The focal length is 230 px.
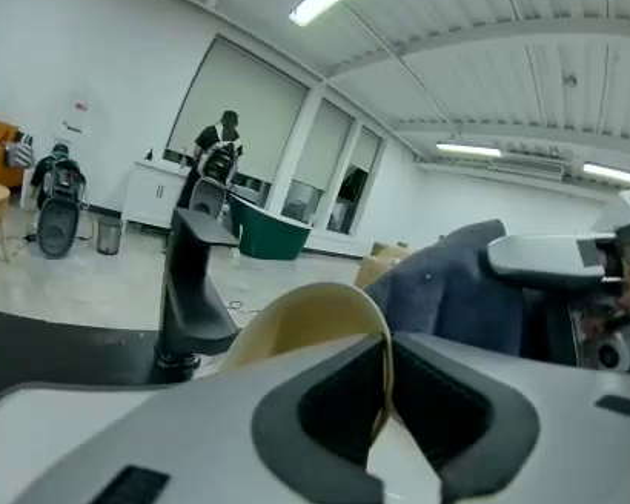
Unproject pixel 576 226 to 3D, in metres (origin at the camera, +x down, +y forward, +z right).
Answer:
(-0.286, 2.326, 4.318)

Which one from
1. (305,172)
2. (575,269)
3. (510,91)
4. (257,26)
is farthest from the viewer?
(305,172)

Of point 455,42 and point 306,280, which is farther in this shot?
point 306,280

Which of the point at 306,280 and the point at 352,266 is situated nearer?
the point at 306,280

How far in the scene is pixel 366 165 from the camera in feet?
14.347

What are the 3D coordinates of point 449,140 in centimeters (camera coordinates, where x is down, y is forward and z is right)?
(-199.5, 336.1, 233.0)

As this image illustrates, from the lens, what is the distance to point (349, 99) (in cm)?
335.2

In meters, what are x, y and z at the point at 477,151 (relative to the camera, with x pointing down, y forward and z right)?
(-1.579, 2.834, 2.494)

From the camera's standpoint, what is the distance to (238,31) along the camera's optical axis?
2.426 m

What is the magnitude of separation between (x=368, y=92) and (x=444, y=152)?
2102 millimetres

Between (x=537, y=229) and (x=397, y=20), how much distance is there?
4.042 metres

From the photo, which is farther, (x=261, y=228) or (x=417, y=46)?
(x=261, y=228)

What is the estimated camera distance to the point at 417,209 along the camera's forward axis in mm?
5016

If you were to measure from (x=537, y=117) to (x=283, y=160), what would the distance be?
3686 mm

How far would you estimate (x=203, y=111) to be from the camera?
9.073 ft

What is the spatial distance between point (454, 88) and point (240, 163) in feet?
10.298

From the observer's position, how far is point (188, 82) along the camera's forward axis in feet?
8.174

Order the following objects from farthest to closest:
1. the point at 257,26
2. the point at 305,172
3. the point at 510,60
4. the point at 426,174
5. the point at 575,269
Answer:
1. the point at 426,174
2. the point at 305,172
3. the point at 257,26
4. the point at 510,60
5. the point at 575,269

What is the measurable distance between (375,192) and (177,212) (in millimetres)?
4630

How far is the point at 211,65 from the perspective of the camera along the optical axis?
8.308 ft

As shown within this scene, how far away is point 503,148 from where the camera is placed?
2.855 metres

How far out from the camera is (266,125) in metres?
3.246

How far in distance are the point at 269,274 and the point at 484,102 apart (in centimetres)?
348.7
